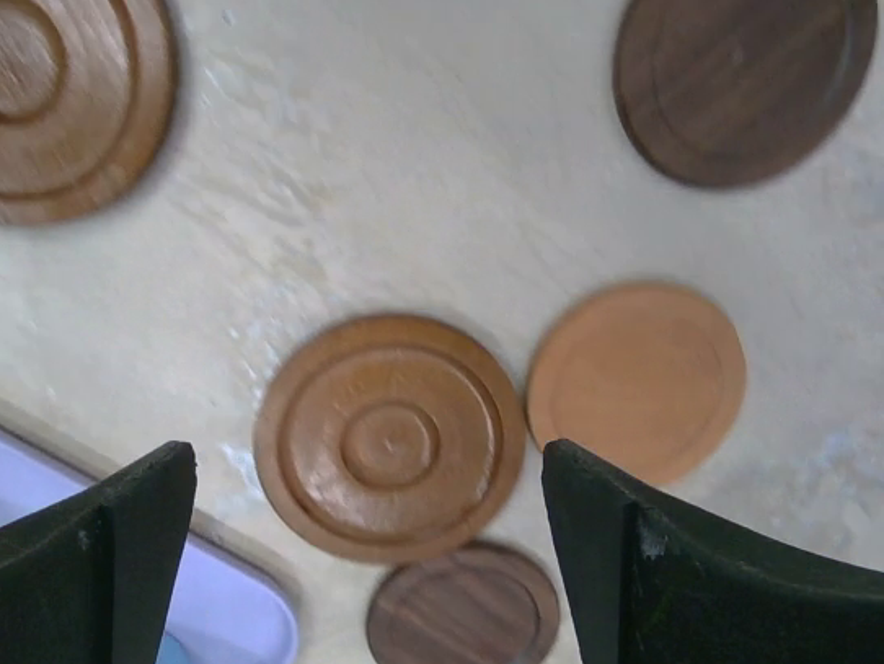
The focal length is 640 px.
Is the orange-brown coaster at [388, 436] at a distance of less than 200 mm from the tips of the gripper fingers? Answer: yes
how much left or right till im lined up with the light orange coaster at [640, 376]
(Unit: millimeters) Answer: Probably 109 mm to the right.
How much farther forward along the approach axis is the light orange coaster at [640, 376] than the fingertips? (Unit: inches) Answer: Close to 3.2 in.
